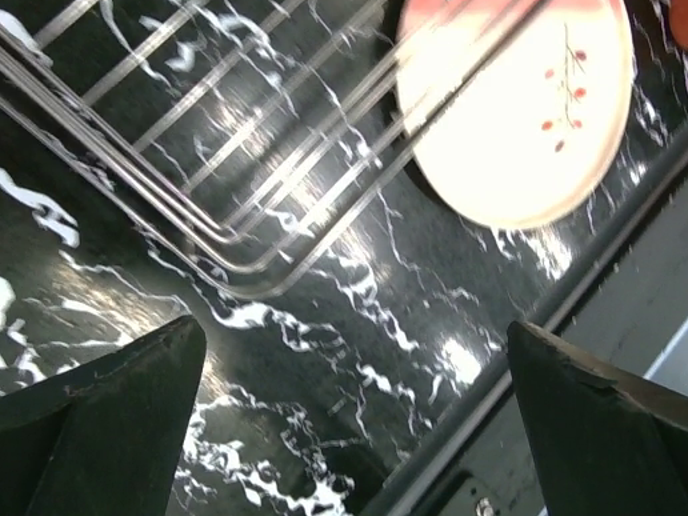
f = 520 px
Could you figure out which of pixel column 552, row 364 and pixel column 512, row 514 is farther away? Pixel column 512, row 514
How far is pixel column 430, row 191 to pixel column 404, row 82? 7.7 cm
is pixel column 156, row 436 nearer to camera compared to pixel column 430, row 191 Yes
